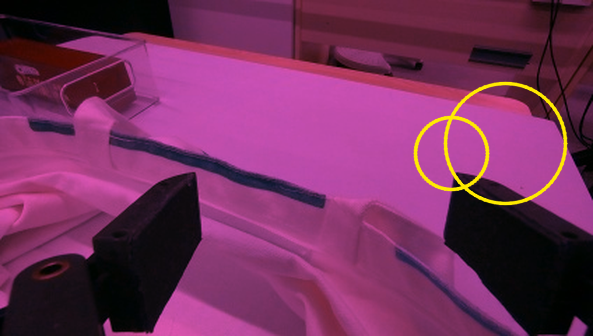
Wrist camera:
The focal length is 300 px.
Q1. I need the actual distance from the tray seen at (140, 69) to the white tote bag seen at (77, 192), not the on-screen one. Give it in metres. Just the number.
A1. 0.199

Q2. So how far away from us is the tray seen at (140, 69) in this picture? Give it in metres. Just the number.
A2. 0.347

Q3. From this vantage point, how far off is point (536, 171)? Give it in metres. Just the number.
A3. 0.296

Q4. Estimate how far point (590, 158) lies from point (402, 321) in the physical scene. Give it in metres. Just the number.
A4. 1.232

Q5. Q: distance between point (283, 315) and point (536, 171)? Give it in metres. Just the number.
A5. 0.283

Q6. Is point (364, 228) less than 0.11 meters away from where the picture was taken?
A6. Nope.

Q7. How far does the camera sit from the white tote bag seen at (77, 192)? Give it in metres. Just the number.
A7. 0.200

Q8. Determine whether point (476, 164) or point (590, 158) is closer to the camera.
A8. point (476, 164)

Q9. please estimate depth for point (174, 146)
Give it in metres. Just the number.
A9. 0.202

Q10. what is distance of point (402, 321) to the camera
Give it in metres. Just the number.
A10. 0.141

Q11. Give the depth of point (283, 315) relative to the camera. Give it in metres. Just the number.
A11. 0.184

